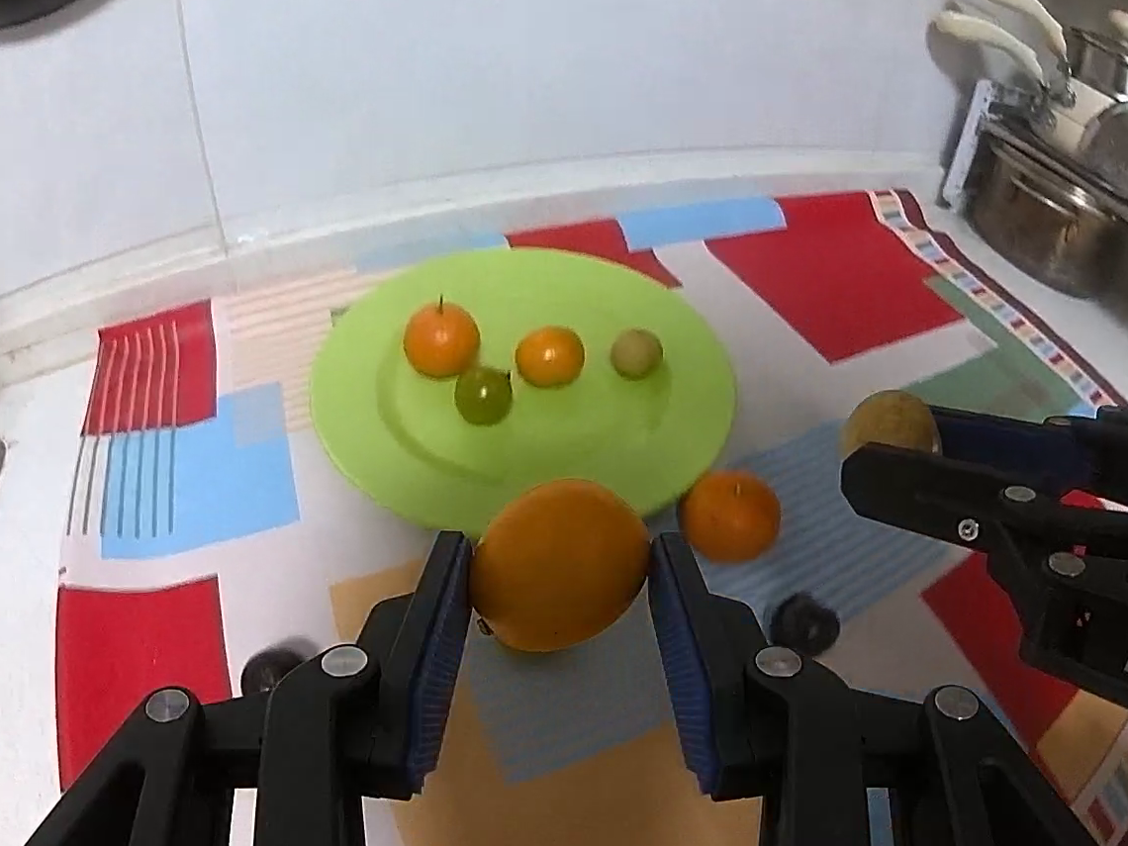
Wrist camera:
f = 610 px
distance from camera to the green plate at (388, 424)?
I'd estimate 28.4 centimeters.

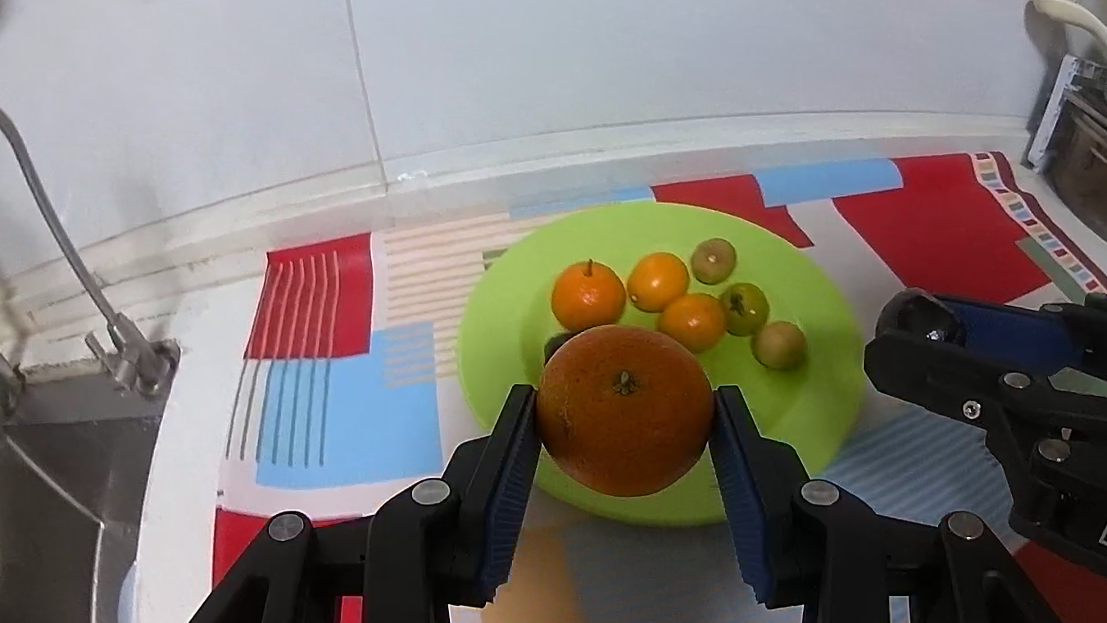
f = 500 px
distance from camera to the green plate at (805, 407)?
I'd estimate 23.2 centimeters.

